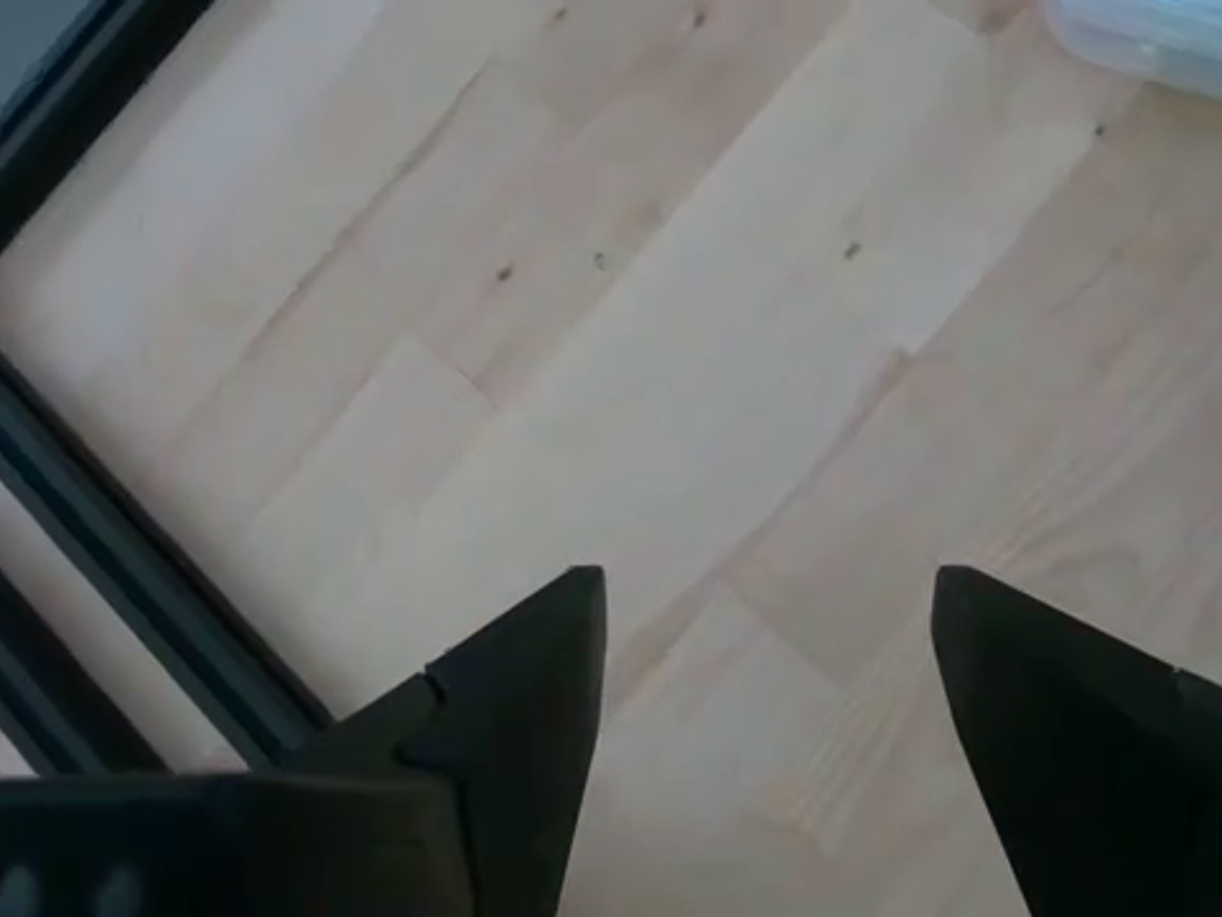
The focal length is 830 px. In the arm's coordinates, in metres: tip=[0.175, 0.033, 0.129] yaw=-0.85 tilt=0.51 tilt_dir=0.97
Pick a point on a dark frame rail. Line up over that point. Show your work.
Dark frame rail: pixel (59, 510)
Where the gripper would land: (801, 599)
Gap right in the picture ≈ -0.251 m
Gap up in the picture ≈ 0.028 m
Picture right, in the arm's axes = (cos(yaw), sin(yaw)) = (cos(-0.85), sin(-0.85)) = (0.660, -0.751)
Picture up, in the arm's axes = (-sin(yaw), cos(yaw)) = (0.751, 0.660)
Move = gap right × picture right + gap up × picture up = -0.251 × (0.660, -0.751) + 0.028 × (0.751, 0.660) = (-0.145, 0.207) m
Goal = tip + move = (0.175, 0.033) + (-0.145, 0.207) = (0.030, 0.240) m
Length of the move = √((-0.145)² + 0.207²) = 0.253 m
Lined up before the move (within 0.02 m)? 0.253 ≥ 0.02, so no
